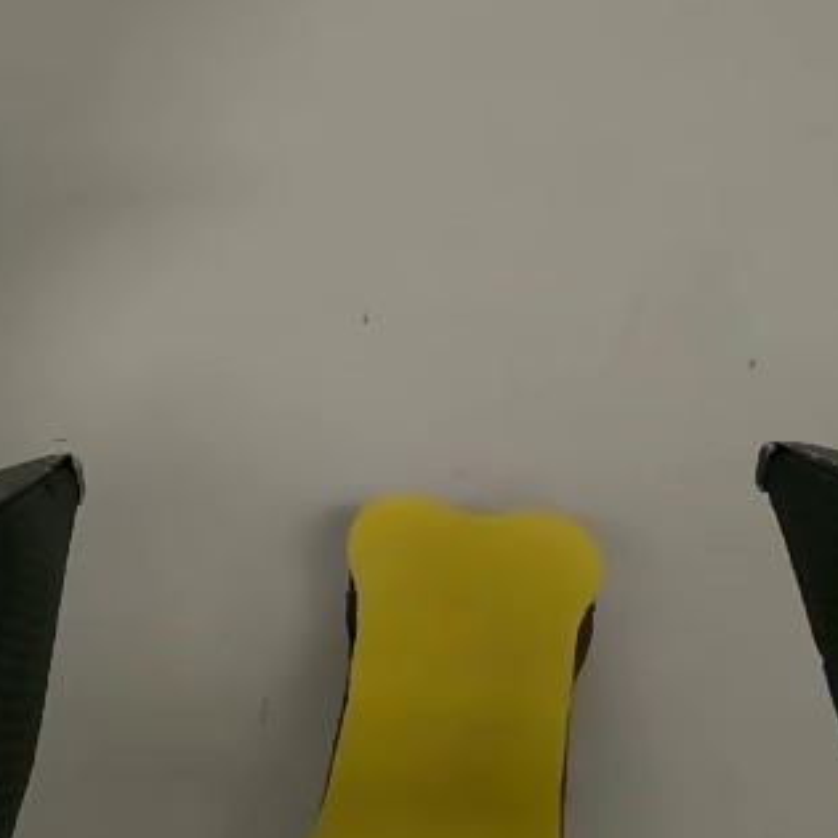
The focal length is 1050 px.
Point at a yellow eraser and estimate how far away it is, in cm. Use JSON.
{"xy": [448, 828], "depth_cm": 14.2}
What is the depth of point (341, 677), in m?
0.165
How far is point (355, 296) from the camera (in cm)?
20.6
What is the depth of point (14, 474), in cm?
9.4
